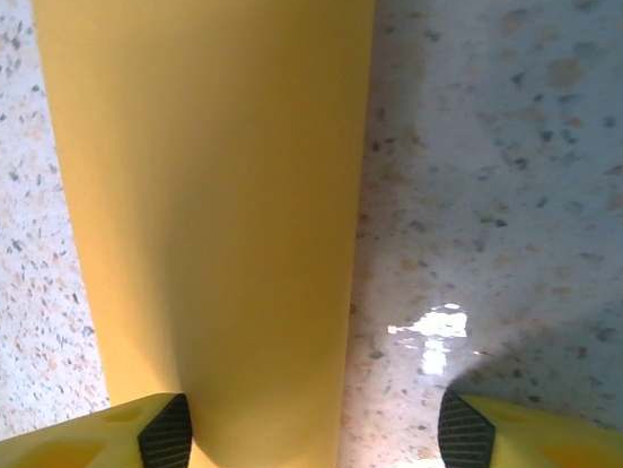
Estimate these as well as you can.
Tell me how far into the scene the spot at pixel (x=388, y=266) sits, measured from the camera. 8.7 centimeters.
What's the camera depth reading for the bright glare seen at (x=433, y=327)? 8.7 centimeters.
What is the distance between the camera and the spot at pixel (x=363, y=252)? 8.9 centimeters.
Figure out whether the spot at pixel (x=40, y=249) or the spot at pixel (x=173, y=334) is nearer the camera. The spot at pixel (x=173, y=334).
Estimate how far the spot at pixel (x=409, y=46) lies from the bright glare seen at (x=433, y=327) in the physical scene. 5.1 centimeters.
